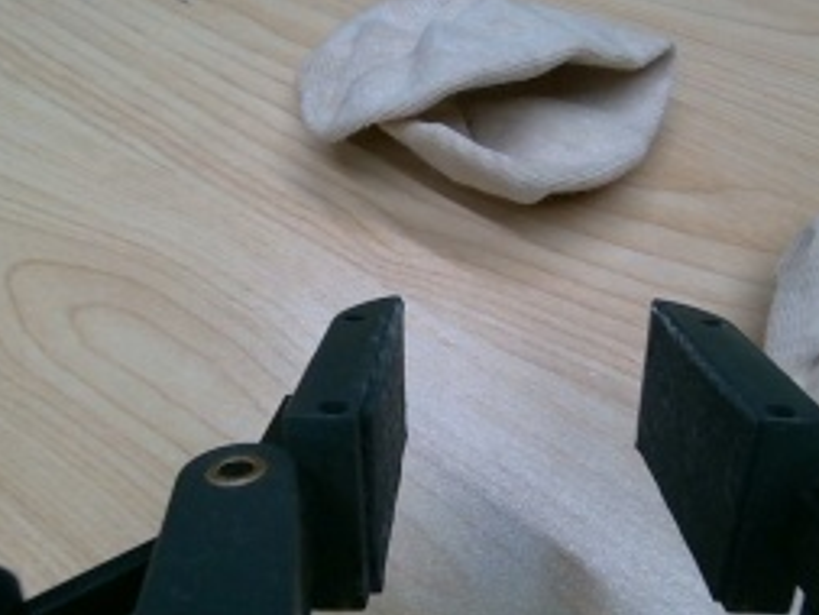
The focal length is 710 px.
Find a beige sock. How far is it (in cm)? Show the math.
Pixel: (496, 101)
Endpoints: (336, 33), (652, 138)
Size in pixels = √((652 - 336)² + (138 - 33)²) = 333 px
Actual size ≈ 9.6 cm
Distance = focal length · actual size / size in pixels = 710 · 9.6 / 333 = 20.5 cm
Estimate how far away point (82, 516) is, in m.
0.12
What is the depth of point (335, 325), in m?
0.09
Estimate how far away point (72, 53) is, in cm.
21.3
